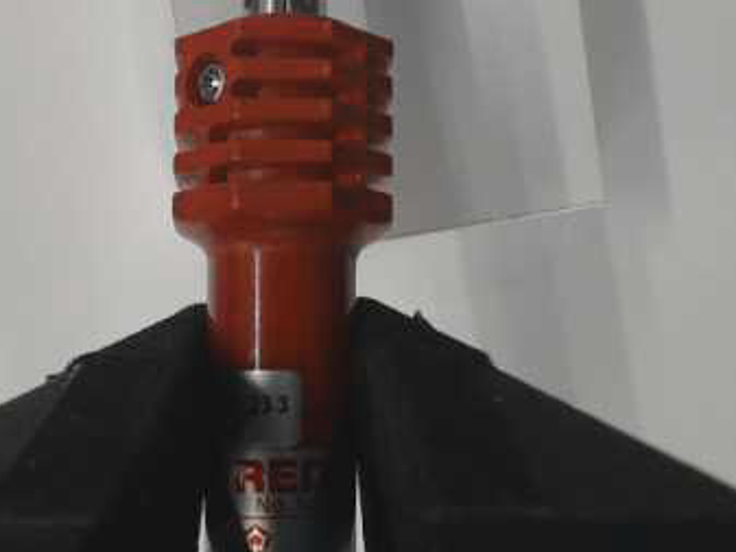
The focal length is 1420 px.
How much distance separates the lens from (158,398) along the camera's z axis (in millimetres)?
114

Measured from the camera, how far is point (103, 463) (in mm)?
97

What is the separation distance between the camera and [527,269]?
21.3 centimetres

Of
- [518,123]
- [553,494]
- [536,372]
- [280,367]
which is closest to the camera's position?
[553,494]

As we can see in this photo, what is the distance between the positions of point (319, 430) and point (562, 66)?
71 millimetres

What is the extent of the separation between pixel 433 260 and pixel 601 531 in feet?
0.430

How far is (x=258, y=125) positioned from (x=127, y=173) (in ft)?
0.203

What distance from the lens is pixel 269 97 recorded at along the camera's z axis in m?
0.150

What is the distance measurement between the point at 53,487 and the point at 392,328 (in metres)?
0.054

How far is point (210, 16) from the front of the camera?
18.7 centimetres

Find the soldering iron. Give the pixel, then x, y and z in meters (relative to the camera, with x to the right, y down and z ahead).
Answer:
(280, 173), at (-0.009, -0.011, 0.149)

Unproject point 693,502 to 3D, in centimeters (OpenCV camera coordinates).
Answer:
(2.0, 1.4, 8.8)

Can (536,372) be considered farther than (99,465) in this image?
Yes

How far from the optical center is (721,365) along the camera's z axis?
0.712 ft

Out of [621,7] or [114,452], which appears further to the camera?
[621,7]

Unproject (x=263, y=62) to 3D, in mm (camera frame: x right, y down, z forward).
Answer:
(-11, -23, 149)

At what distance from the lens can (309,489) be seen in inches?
5.77

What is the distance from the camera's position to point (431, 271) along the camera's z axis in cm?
21.2
